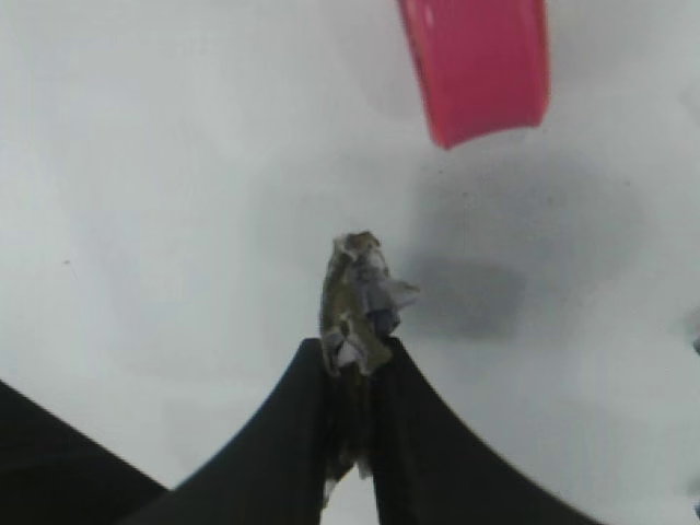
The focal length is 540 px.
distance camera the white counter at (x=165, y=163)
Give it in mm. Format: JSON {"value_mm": 130}
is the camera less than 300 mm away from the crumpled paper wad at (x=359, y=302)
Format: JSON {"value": true}
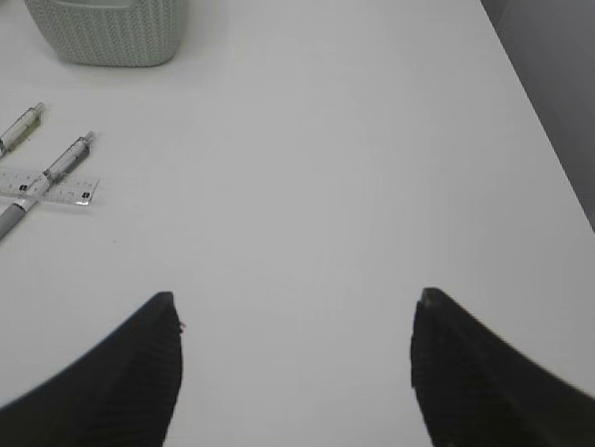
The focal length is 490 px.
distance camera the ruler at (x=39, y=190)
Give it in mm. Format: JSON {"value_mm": 398}
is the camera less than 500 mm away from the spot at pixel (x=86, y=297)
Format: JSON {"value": true}
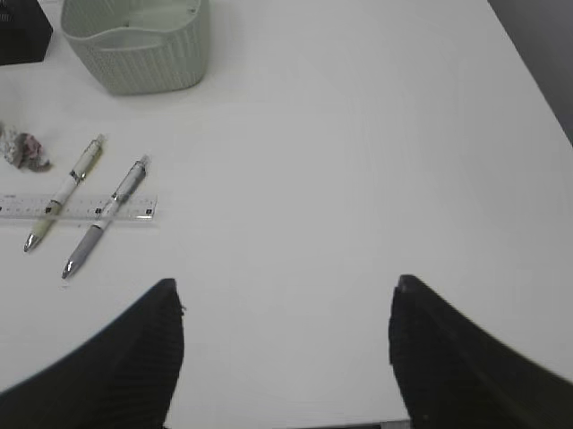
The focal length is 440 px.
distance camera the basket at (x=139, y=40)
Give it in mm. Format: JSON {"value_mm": 468}
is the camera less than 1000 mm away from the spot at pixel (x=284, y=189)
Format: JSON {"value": true}
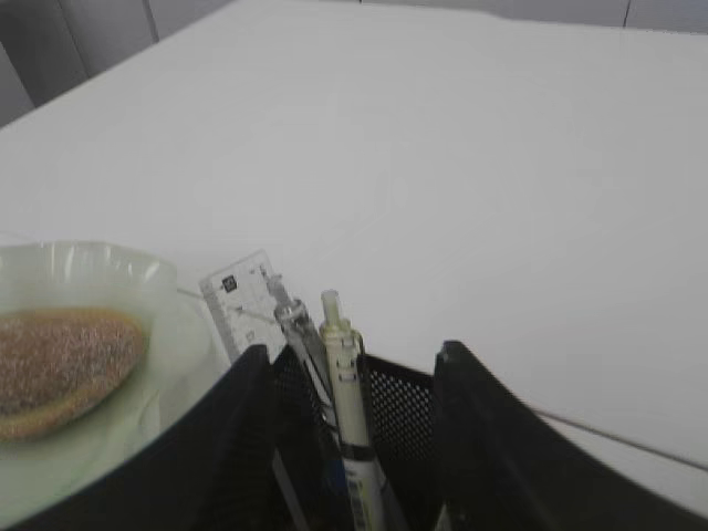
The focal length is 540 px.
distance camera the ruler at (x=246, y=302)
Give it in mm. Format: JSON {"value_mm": 185}
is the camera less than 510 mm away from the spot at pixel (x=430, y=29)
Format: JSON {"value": false}
